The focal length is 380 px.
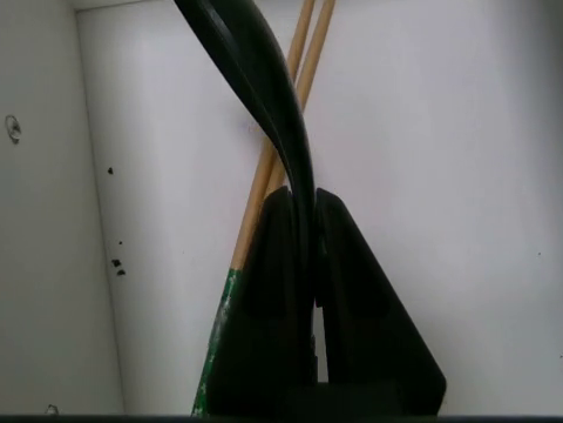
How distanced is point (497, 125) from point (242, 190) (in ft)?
0.44

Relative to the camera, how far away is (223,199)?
0.614 feet

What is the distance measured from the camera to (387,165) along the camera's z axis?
0.625 ft

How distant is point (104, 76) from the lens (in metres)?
0.20

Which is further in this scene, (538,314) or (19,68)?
(538,314)

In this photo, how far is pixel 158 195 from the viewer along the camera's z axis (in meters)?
0.19

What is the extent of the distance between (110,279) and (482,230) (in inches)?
7.19

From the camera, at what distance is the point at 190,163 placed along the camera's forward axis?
0.623ft

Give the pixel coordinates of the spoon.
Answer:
[253, 71]

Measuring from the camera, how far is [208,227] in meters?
0.19

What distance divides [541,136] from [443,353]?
0.12m

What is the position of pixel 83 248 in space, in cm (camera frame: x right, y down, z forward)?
(-8.7, 1.6, 16.5)

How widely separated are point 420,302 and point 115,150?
0.17m

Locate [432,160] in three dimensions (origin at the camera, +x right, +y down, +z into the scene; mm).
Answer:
(75, -25, 191)

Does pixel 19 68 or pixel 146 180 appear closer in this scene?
pixel 19 68

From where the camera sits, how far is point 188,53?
0.20 m

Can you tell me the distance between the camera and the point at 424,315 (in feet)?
0.59
